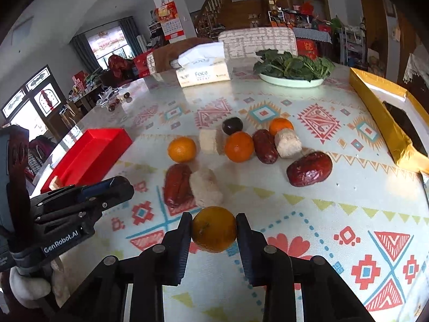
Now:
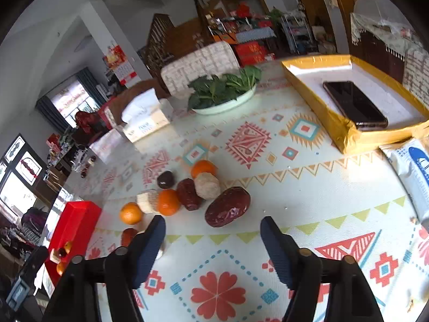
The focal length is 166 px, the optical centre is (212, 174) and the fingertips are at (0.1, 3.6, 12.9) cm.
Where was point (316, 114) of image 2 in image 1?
[377, 123]
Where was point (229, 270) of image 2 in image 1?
[302, 235]
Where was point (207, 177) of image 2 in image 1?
[293, 134]
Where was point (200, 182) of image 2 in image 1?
[286, 136]
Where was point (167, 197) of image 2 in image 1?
[244, 140]
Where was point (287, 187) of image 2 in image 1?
[355, 171]
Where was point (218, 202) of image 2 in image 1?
[306, 160]
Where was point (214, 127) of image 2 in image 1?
[283, 97]
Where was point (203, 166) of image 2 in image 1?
[287, 123]
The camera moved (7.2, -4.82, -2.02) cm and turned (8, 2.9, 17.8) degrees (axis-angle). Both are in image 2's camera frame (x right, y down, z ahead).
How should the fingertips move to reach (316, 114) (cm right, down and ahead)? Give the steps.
Same point in image 1: (377, 123)
Lens distortion: too large to triangulate
Depth ~ 21.2 cm
Right of the camera ~ 16.6 cm
Down from the camera ~ -9.5 cm
From the fingertips = (right, down, depth) - fingertips = (16.6, -9.5, 21.2) - (0.1, 3.6, 12.9) = (16.5, -13.1, 8.3) cm
Would the fingertips close on that exact spot? no
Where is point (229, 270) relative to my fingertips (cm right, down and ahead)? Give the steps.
Same point in image 1: (302, 235)
Lens distortion: too large to triangulate
Depth ~ 14.0 cm
Right of the camera ~ 1.7 cm
Down from the camera ~ 9.2 cm
From the fingertips = (right, down, depth) - fingertips = (1.7, 9.2, 14.0) - (0.1, 3.6, 12.9) = (1.6, 5.6, 1.1) cm
Would the fingertips close on that exact spot? no
